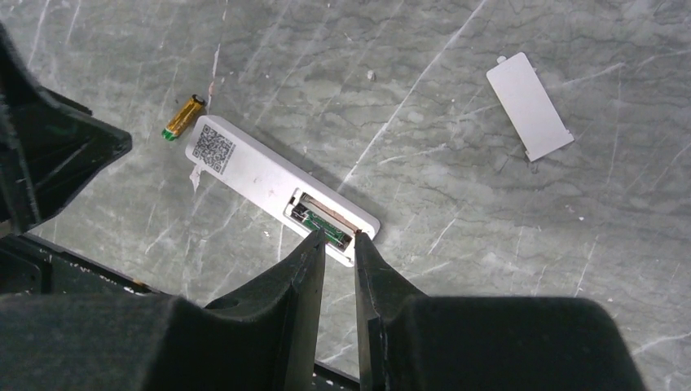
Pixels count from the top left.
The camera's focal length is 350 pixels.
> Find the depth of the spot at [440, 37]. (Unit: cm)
Its depth is about 21.9 cm.
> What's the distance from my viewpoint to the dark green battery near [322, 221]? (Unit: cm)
About 24.1 cm.
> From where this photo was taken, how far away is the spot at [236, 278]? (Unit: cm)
I'd estimate 29.1 cm.
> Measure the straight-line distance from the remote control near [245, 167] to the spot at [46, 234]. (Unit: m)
~0.246 m
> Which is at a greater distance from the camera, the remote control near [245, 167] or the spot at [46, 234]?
The spot at [46, 234] is deeper.
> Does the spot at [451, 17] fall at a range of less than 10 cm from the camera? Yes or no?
no
